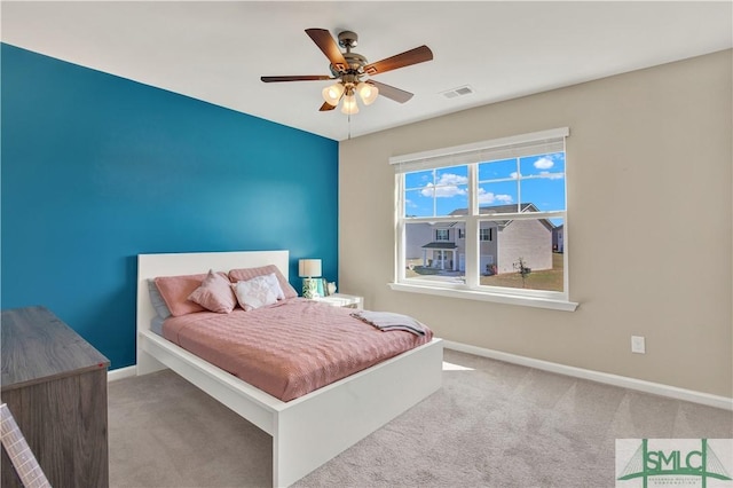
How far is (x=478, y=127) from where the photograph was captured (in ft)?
12.0

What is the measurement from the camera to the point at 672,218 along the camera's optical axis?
2676 mm

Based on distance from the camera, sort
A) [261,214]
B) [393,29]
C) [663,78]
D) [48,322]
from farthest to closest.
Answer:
[261,214], [663,78], [393,29], [48,322]

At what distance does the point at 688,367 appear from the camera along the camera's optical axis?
2635 mm

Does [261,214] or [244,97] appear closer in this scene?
[244,97]

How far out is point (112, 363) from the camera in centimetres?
302

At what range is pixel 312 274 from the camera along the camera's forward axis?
4258 mm

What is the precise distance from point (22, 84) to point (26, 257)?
124 centimetres

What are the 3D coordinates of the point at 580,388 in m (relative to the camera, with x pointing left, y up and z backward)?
(-1.70, -1.15, -2.86)

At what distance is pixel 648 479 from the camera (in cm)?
183

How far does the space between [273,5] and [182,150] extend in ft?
6.16

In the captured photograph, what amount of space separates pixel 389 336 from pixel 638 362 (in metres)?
2.03

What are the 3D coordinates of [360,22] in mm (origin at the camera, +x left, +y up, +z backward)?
(39, 1369, -2221)

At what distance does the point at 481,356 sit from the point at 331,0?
129 inches

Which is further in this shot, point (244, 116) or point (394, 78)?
point (244, 116)

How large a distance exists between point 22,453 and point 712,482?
2.81 meters

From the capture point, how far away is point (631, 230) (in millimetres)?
2846

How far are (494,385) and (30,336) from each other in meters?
2.95

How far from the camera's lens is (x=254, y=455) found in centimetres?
200

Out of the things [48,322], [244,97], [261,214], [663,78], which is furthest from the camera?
[261,214]

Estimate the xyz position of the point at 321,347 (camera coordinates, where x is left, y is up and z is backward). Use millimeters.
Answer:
(271, -621, -2154)

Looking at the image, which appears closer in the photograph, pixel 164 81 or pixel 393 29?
pixel 393 29

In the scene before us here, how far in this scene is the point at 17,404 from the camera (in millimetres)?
1077
